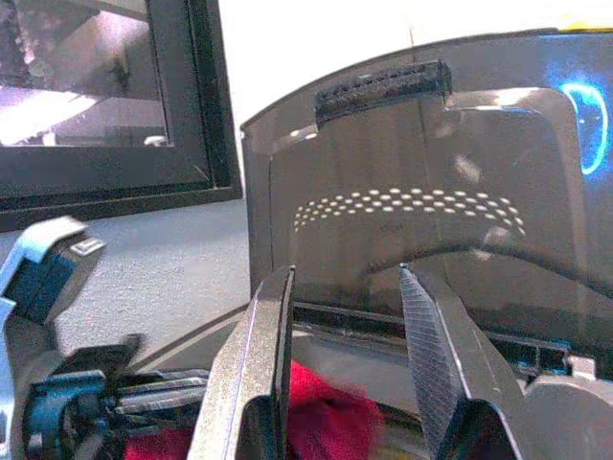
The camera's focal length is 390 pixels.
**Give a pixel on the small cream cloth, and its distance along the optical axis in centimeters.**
not in the image

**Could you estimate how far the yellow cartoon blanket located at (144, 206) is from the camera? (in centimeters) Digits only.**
no yellow cartoon blanket in this image

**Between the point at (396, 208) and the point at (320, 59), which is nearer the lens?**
point at (396, 208)

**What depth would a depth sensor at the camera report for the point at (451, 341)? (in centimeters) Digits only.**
8

